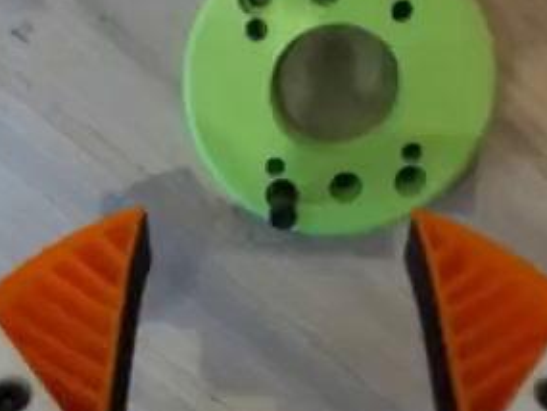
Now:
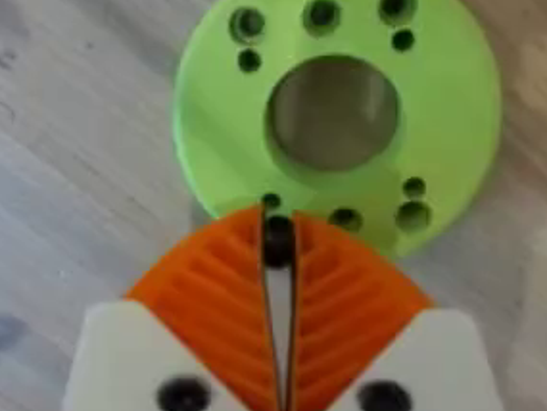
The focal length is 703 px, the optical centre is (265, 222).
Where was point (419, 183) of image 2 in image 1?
[416, 148]
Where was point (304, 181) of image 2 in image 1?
[307, 146]
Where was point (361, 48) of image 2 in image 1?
[363, 18]
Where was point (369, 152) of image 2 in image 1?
[370, 118]
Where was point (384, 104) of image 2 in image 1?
[385, 71]
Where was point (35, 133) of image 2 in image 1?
[50, 103]
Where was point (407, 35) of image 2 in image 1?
[406, 6]
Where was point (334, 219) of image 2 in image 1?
[335, 184]
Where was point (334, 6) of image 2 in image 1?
out of view
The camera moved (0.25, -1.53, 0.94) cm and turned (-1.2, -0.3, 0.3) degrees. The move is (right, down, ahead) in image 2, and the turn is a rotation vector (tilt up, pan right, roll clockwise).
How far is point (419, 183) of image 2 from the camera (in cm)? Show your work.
Same point in image 1: (416, 148)
Lens distortion: small
With the camera's turn undone = (416, 148) rotated by (1.2, 0.3, -0.3) degrees = (420, 132)
Shift in y = 132 − 183 = -51 px
Pixels from centre = 132 − 222 = -90 px
Depth = (focal length × move down − pixels from centre × move ahead) / shift = (703 × (-1.53) − (-90) × 0.94) / (-51) = (-1075.59 − (-84.6)) / (-51) = -990.99 / (-51) = 19.4 cm
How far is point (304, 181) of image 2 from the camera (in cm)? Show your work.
Same point in image 1: (307, 146)
Lens distortion: small
With the camera's turn undone = (307, 146) rotated by (1.2, 0.3, -0.3) degrees = (310, 131)
Shift in y = 131 − 181 = -50 px
Pixels from centre = 131 − 222 = -91 px
Depth = (focal length × move down − pixels from centre × move ahead) / shift = (703 × (-1.53) − (-91) × 0.94) / (-50) = (-1075.59 − (-85.54)) / (-50) = -990.05 / (-50) = 19.8 cm
